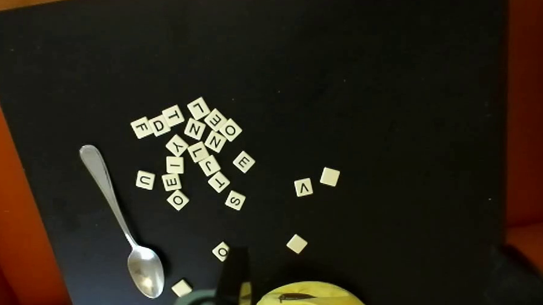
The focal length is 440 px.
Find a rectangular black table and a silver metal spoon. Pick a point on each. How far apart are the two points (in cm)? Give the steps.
Rectangular black table: at (413, 125), depth ≈ 49.5 cm
Silver metal spoon: at (142, 259), depth ≈ 54.3 cm
Difference in the image plane ≈ 35.3 cm
Depth difference = 54.3 − 49.5 = 4.8 cm
Total distance = √(difference in the image plane² + depth difference²) = √(35.3² + 4.8²) = 35.6 cm
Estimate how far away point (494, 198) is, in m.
0.52
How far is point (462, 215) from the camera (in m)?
0.53
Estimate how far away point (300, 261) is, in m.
0.55
